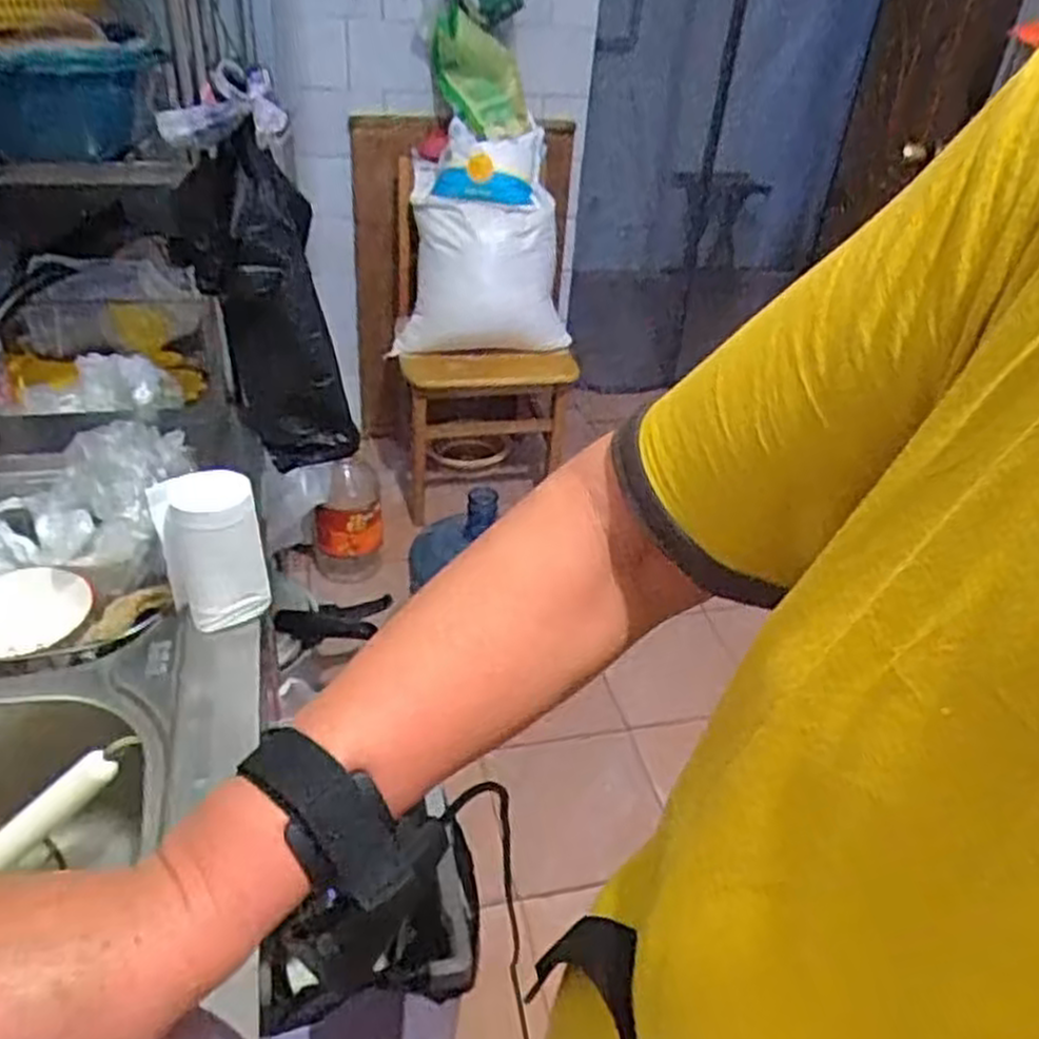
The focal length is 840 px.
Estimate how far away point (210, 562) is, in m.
0.672
